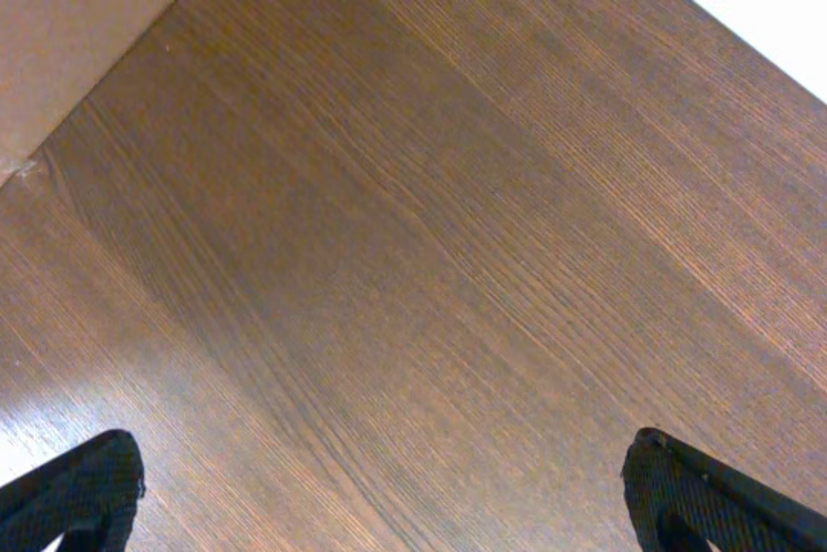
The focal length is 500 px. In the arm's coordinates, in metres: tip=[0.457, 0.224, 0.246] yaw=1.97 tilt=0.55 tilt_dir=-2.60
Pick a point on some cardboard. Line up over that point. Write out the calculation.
Cardboard: pixel (5, 60)
Going straight down, the gripper lands at: (419, 358)
Offset right in the picture ≈ -0.278 m
Offset up in the picture ≈ 0.198 m
Picture right, in the arm's axes = (cos(yaw), sin(yaw)) = (cos(1.97), sin(1.97)) = (-0.389, 0.921)
Picture up, in the arm's axes = (-sin(yaw), cos(yaw)) = (-0.921, -0.389)
Move = offset right · picture right + offset up · picture up = -0.278 · (-0.389, 0.921) + 0.198 · (-0.921, -0.389) = (-0.074, -0.333) m
New position = tip + move = (0.457, 0.224) + (-0.074, -0.333) = (0.383, -0.109) m
Length of the move = √((-0.074)² + (-0.333)²) = 0.341 m
Lined up to begin with (within 0.02 m)? 0.341 ≥ 0.02, so no
